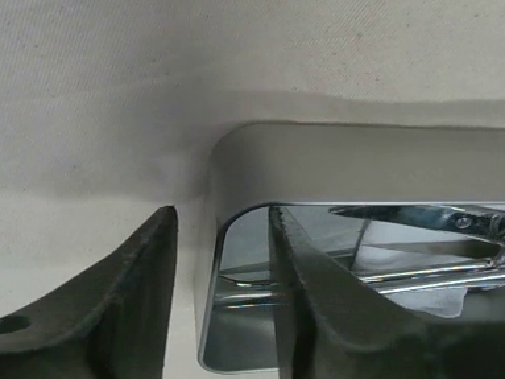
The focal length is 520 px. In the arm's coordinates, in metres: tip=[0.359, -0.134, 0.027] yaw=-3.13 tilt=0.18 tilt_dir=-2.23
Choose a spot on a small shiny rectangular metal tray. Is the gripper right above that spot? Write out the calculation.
Small shiny rectangular metal tray: pixel (310, 169)
Spot straight below the gripper: (224, 212)
Error right in the image ≈ 0.024 m
Error up in the image ≈ 0.016 m
Image right, in the arm's axes = (cos(yaw), sin(yaw)) = (cos(-3.13), sin(-3.13)) = (-1.000, -0.012)
Image up, in the arm's axes = (-sin(yaw), cos(yaw)) = (0.012, -1.000)
Move = error right × image right + error up × image up = 0.024 × (-1.000, -0.012) + 0.016 × (0.012, -1.000) = (-0.024, -0.016) m
Goal = tip + move = (0.359, -0.134) + (-0.024, -0.016) = (0.335, -0.150) m
Distance to move = √((-0.024)² + (-0.016)²) = 0.029 m
Lined up (within 0.02 m)? 0.029 ≥ 0.02, so no
